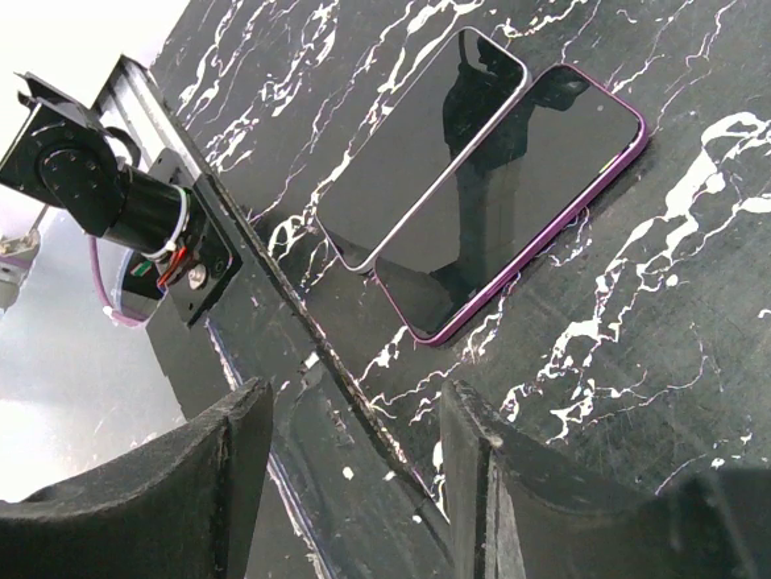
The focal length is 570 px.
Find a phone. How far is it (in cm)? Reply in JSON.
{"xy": [566, 139], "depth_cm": 26.8}
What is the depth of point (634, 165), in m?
0.255
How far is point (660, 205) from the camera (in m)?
0.243
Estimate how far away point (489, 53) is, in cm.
31.2
